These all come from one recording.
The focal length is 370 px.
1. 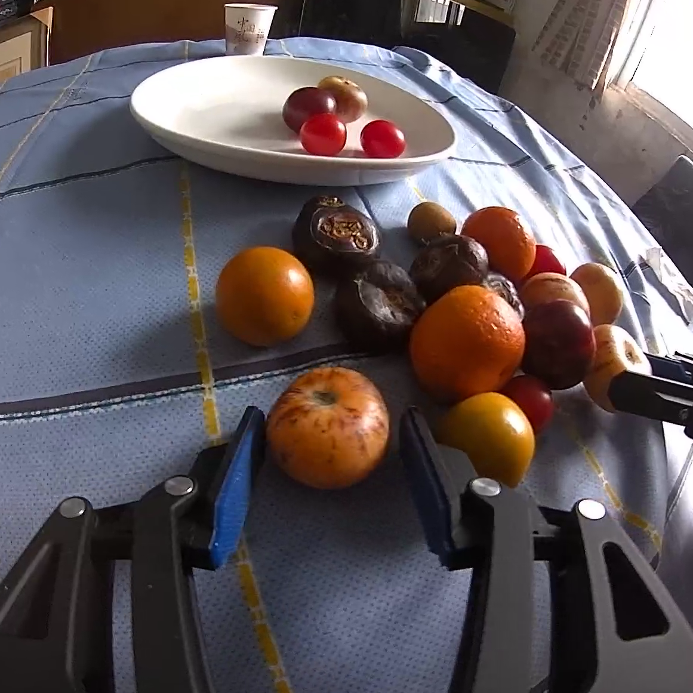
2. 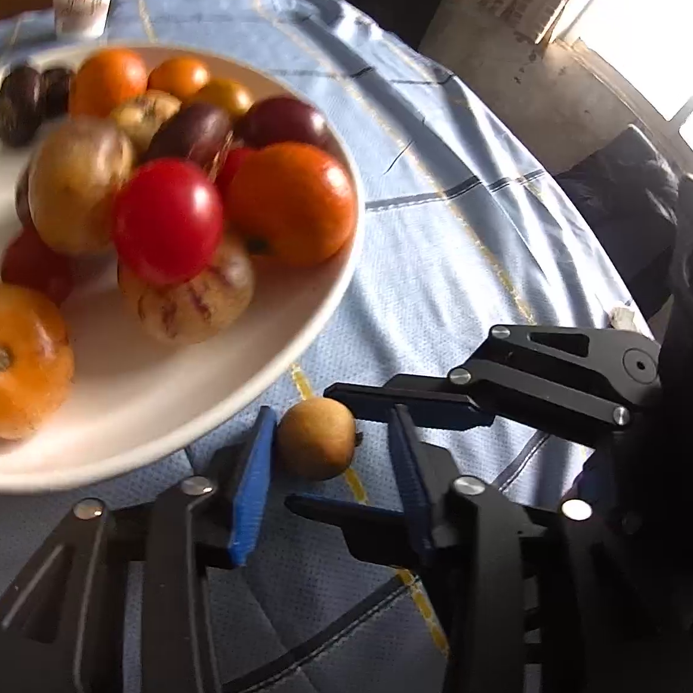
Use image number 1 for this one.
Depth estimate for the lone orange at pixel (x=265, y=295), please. 12.6 cm
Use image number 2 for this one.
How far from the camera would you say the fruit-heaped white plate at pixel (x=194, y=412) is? 8.8 cm
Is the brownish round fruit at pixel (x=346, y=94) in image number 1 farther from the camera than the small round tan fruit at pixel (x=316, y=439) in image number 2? yes
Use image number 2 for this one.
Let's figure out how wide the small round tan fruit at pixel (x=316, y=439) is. 2.7 cm
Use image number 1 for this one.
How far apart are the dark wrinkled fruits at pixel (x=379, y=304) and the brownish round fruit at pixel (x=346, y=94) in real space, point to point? 20.1 cm
